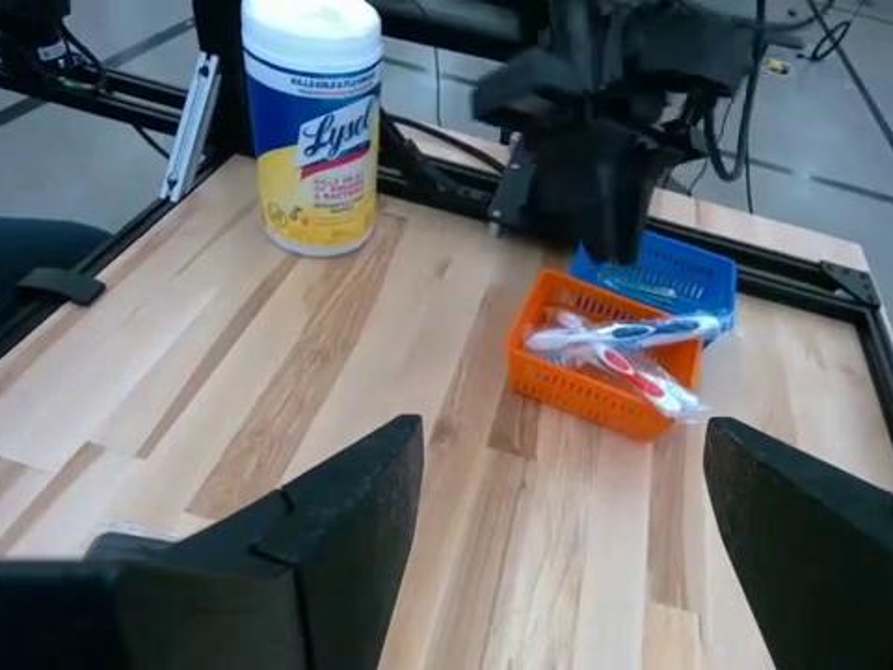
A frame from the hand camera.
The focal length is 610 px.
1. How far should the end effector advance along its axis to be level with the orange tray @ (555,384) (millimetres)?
About 339 millimetres.
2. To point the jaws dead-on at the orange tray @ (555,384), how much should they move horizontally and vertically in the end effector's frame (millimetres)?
Right: 25 millimetres, down: 147 millimetres.
